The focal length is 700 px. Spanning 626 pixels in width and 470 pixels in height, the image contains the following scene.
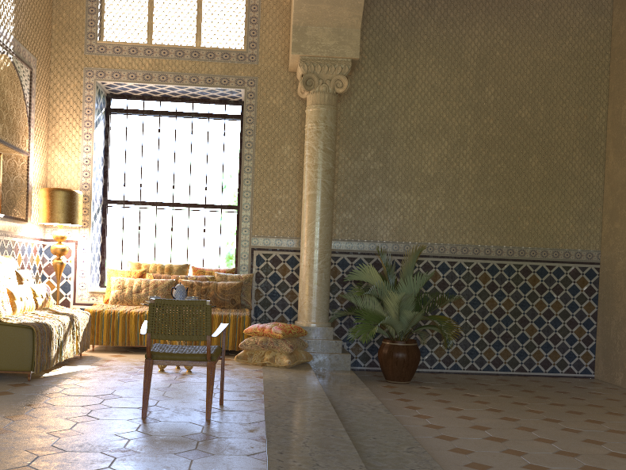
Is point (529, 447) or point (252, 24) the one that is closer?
point (529, 447)

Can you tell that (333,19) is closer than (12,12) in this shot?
No

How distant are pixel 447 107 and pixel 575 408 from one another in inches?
247

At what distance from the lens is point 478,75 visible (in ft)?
46.0

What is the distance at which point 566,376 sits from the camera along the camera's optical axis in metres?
13.9

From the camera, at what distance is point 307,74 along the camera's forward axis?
1272 cm

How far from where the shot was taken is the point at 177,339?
6996mm

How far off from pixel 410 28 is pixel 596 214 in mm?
5170

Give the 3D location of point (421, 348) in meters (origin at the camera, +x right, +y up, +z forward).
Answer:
(2.12, -2.22, 13.68)

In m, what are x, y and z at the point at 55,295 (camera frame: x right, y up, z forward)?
(-4.89, -1.14, 13.19)

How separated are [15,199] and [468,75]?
343 inches

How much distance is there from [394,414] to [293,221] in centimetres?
515

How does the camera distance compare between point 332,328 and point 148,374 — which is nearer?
point 148,374

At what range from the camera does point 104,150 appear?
46.8 feet

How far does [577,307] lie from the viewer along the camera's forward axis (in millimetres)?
13970

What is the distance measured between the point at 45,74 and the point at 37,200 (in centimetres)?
238

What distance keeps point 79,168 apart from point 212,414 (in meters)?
7.64

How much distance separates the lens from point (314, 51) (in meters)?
12.7

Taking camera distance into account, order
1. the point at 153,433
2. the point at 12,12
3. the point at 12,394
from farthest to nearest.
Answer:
1. the point at 12,12
2. the point at 12,394
3. the point at 153,433

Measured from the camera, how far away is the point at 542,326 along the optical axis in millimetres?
13900

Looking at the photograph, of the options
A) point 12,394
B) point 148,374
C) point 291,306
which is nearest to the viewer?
point 148,374

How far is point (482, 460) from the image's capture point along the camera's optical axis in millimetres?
7279

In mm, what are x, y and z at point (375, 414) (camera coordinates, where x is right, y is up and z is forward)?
(773, -2205, 8489)
